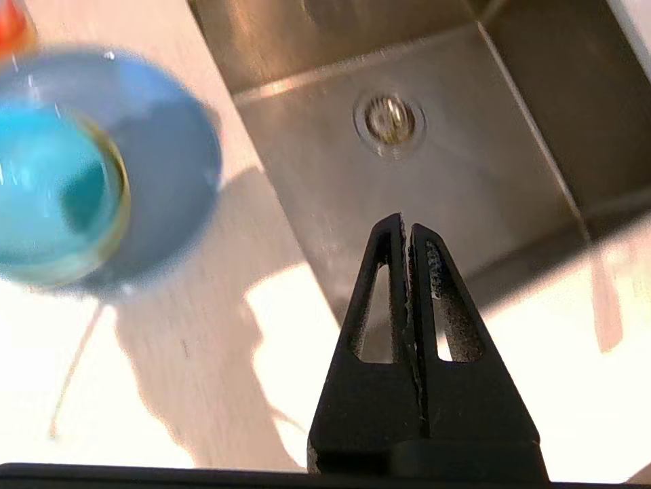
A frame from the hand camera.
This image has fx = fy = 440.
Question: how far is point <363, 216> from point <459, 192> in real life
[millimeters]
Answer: 167 mm

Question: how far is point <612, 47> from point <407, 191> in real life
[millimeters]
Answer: 338 mm

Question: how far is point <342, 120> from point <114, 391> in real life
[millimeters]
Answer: 489 mm

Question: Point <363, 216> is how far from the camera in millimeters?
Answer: 661 mm

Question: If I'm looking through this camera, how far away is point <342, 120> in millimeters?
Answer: 680 mm

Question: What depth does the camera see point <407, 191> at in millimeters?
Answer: 681 mm

